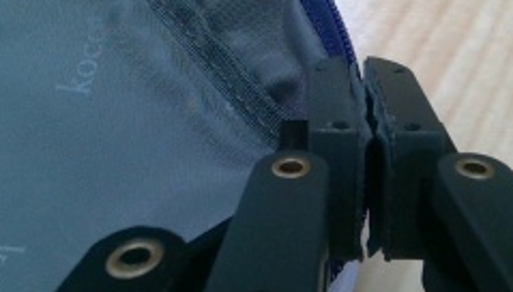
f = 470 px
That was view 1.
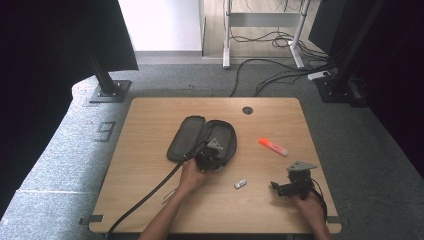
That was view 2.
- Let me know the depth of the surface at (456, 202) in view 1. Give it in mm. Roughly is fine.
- About 65 millimeters
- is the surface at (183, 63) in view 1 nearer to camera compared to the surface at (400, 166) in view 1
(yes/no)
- No
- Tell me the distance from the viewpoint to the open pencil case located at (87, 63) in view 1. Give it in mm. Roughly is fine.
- About 141 millimeters
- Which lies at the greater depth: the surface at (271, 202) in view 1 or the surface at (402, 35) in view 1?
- The surface at (402, 35) in view 1
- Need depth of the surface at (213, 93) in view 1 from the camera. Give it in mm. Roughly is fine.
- About 137 millimeters
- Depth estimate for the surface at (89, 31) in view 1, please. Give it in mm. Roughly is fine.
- About 146 millimeters
